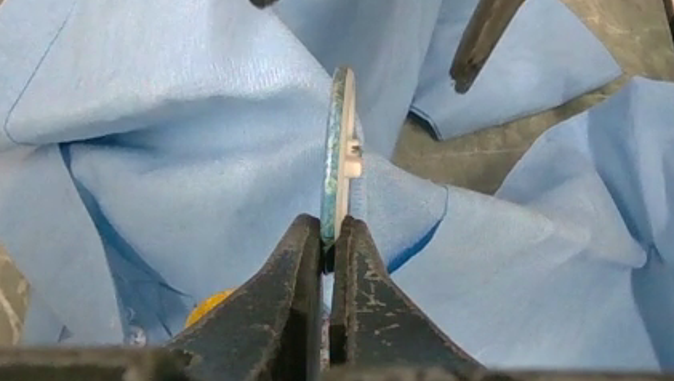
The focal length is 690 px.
### Relative to the camera, is the spot at [549, 100] nearer than the brooch at pixel [341, 152]?
no

### I want the one farther from the camera, the spot at [441, 119] or the spot at [146, 42]. Answer in a sentence.
Between the spot at [441, 119] and the spot at [146, 42], the one lying at greater depth is the spot at [441, 119].

### In this picture, how far from the camera is the spot at [196, 344]? Give it in cm. Answer in a sentence.
The distance between the lens and the spot at [196, 344] is 8cm.

### Say the depth of the spot at [548, 228]. Give it in cm. Answer in a sentence.
From the lens, the spot at [548, 228] is about 32cm away.

### Please compute the straight-line distance between the spot at [549, 100] and the brooch at pixel [341, 152]. Give it in cm. Answer in a sentence.
The real-world distance between the spot at [549, 100] and the brooch at pixel [341, 152] is approximately 30cm.

### How far into the scene is the spot at [388, 84], counting from the camera? Give it in cm. Answer in a sentence.
The depth of the spot at [388, 84] is 38cm.

